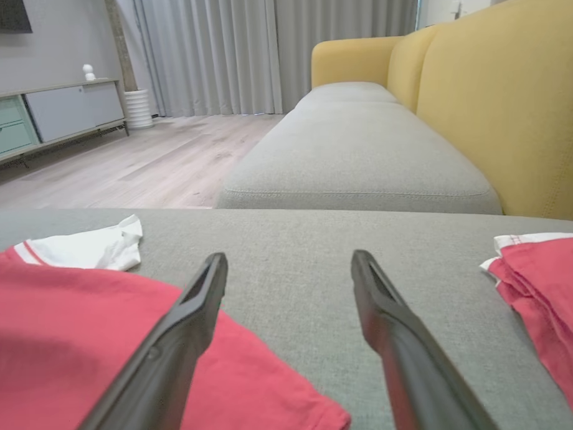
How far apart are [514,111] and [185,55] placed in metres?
3.72

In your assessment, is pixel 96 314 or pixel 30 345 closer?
pixel 30 345

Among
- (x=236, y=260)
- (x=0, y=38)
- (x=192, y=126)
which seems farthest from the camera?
(x=192, y=126)

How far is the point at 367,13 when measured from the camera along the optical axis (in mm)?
3084

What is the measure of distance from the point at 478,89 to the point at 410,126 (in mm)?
215

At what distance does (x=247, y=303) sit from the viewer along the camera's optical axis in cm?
23.4

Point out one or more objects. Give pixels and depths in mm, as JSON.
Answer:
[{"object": "red cloth", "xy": [41, 336], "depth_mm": 171}, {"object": "cushion", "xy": [418, 278], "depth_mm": 254}]

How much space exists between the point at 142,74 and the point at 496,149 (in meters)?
3.89

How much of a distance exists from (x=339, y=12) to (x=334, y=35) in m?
0.20

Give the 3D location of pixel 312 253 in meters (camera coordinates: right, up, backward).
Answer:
(0.025, -0.038, -0.293)

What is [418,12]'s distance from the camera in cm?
297.7

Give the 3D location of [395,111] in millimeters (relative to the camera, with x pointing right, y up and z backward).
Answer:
(412, 388, -1187)

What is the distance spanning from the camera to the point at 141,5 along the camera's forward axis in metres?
3.42

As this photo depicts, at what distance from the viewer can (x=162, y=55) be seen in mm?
3592

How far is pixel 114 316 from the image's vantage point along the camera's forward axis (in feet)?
0.64

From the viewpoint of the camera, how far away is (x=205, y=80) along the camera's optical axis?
11.889ft

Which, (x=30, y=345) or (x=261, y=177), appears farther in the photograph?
(x=261, y=177)

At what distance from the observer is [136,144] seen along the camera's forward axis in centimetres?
258.6
